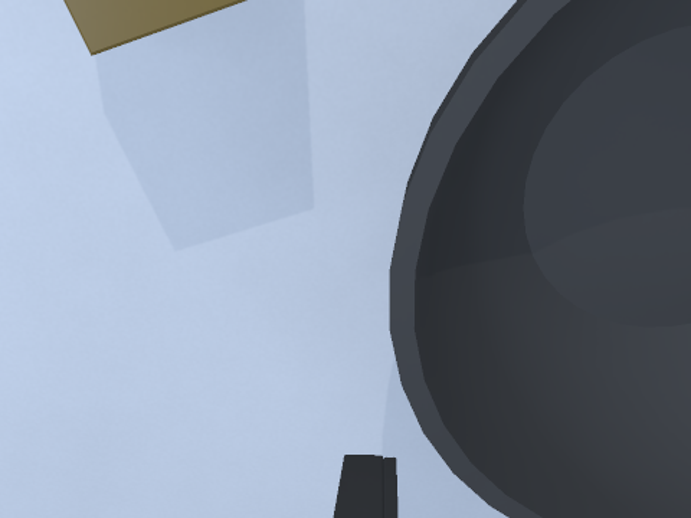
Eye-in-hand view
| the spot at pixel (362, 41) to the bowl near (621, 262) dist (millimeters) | 56 |
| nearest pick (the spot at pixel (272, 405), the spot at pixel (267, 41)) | spot at pixel (267, 41) |
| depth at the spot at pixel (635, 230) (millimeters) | 114 |
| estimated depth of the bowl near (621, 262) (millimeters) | 117 |
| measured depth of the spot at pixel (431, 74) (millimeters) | 106 |
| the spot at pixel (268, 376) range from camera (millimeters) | 133 |
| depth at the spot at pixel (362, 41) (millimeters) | 104 |
